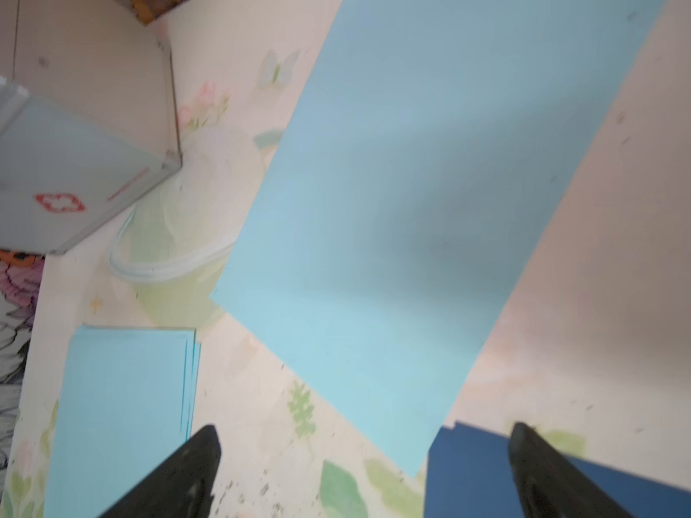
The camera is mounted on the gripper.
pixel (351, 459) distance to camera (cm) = 18.6
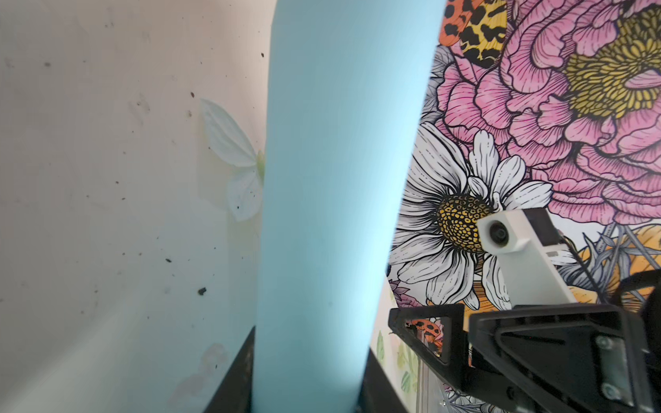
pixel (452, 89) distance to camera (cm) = 34.6
